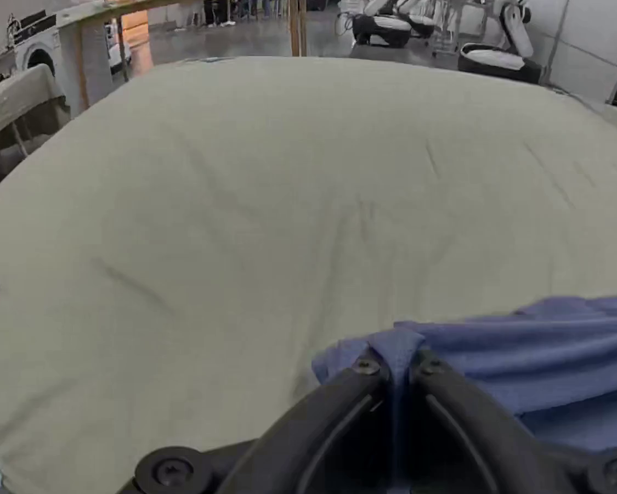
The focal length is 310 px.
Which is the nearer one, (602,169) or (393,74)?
(602,169)

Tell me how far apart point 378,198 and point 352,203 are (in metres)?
0.03

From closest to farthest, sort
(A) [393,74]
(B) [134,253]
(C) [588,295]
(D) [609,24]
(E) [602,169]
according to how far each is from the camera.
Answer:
1. (C) [588,295]
2. (B) [134,253]
3. (E) [602,169]
4. (A) [393,74]
5. (D) [609,24]

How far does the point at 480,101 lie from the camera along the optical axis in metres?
0.63

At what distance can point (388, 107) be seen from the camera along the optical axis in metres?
0.58

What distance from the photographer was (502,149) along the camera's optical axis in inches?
17.46

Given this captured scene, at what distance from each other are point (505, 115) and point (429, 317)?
0.59 meters

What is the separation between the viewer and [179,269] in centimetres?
30.6

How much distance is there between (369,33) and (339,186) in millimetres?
3533

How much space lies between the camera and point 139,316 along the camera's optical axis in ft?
0.88

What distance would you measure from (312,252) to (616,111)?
4.348 feet

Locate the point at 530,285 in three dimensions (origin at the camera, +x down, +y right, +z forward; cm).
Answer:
(4.4, 21.2, 24.9)

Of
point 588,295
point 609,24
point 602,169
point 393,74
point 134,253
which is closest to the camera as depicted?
point 588,295

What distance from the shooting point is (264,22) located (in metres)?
4.95

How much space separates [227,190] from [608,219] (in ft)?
1.77

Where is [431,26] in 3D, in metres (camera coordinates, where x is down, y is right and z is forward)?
(-3.277, 1.638, 3.564)

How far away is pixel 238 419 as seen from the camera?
0.20 metres

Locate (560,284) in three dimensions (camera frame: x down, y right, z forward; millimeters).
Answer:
(46, 249, 243)

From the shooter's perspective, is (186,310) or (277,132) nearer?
(186,310)

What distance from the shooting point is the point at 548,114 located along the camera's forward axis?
591 mm

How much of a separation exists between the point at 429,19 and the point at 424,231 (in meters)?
5.00

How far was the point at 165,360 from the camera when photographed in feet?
0.78

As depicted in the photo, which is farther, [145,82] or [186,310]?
[145,82]
